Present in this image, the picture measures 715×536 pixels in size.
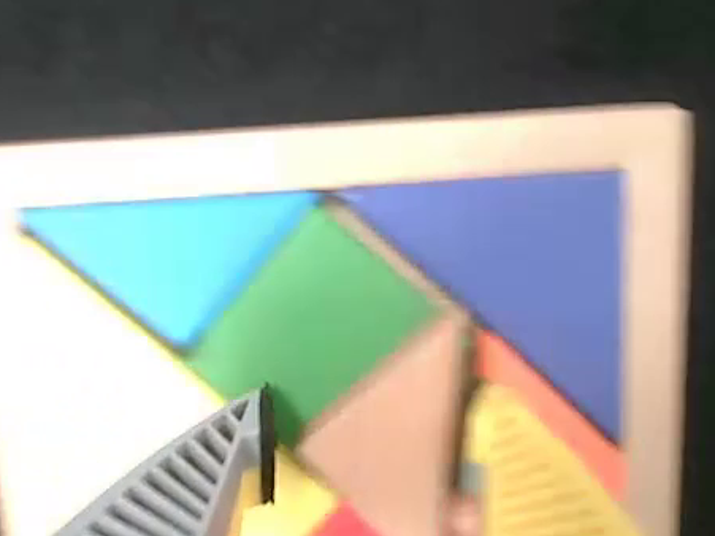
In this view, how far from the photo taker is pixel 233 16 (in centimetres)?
11.8

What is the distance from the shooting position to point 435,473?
130 millimetres

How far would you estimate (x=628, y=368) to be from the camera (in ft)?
0.438

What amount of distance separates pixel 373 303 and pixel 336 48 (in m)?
0.043

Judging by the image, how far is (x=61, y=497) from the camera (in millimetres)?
126

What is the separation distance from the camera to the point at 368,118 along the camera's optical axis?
0.123 metres

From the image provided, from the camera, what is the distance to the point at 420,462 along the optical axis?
12.9 centimetres

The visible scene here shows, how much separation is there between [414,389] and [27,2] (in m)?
0.090

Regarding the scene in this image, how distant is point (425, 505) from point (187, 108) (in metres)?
0.081

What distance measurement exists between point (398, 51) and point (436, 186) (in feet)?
0.075

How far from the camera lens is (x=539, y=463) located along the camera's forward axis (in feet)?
0.354

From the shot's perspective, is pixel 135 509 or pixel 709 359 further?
pixel 709 359

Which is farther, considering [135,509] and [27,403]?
[27,403]

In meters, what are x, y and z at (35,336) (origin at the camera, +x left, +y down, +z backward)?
(0.055, 0.012, -0.120)

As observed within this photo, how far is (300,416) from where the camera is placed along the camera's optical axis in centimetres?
12.8

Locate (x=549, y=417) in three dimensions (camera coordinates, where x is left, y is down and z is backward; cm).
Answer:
(-3.5, 2.7, -13.3)

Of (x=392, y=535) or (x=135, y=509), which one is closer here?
(x=135, y=509)

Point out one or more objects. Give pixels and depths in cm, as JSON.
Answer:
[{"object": "tan triangle", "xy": [389, 455], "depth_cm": 12.9}, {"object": "green square", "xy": [311, 319], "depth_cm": 12.5}, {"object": "large dark blue triangle", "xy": [516, 270], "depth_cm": 12.7}, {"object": "square wooden tray", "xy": [295, 145], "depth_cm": 11.9}, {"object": "light blue triangle", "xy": [175, 256], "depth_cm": 12.1}]
